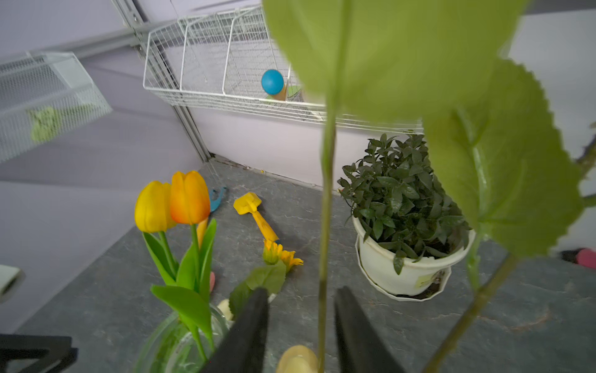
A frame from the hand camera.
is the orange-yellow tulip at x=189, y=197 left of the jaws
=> yes
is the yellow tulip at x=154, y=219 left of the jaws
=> yes
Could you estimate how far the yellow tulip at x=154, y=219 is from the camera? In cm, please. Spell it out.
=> nineteen centimetres
